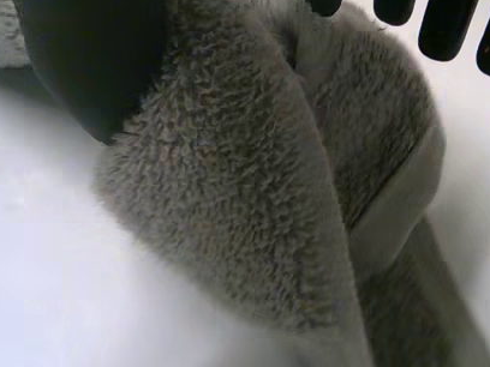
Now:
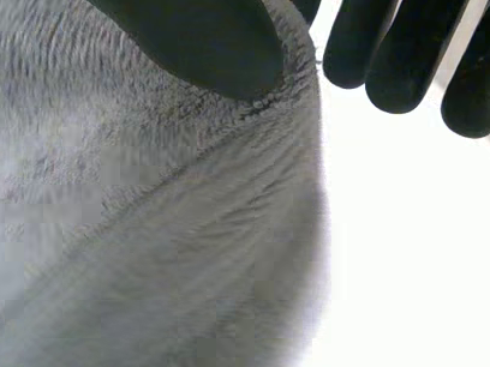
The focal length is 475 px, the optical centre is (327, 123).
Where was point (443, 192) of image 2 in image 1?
out of view
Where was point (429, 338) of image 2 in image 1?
out of view
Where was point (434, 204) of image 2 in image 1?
out of view
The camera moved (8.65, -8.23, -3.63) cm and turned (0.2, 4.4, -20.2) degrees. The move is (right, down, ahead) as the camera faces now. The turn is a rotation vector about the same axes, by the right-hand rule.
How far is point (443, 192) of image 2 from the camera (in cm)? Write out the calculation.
Same point in image 1: out of view, so can't triangulate
Estimated depth ≈ 52.1 cm
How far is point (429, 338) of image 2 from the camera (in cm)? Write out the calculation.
Same point in image 1: out of view, so can't triangulate
Estimated depth ≈ 41.3 cm
